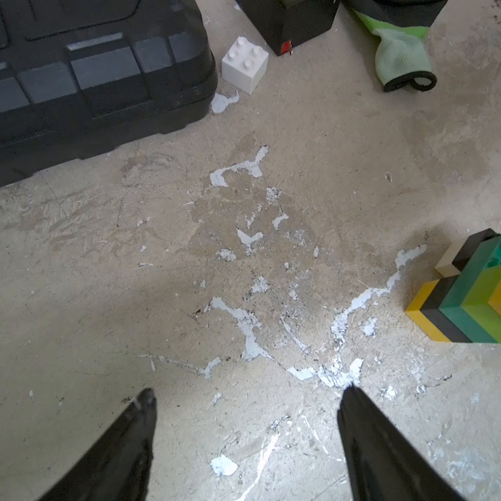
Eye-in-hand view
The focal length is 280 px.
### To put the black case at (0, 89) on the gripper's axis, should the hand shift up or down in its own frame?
up

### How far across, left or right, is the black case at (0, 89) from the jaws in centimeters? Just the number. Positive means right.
-14.2

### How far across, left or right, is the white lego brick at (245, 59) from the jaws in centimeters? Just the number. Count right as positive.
-0.8

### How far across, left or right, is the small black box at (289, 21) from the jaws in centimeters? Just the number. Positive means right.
+3.1

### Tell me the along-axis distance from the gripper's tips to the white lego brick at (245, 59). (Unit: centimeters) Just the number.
22.8

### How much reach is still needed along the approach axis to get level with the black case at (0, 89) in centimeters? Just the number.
11.5

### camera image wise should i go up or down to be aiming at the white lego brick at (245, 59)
up

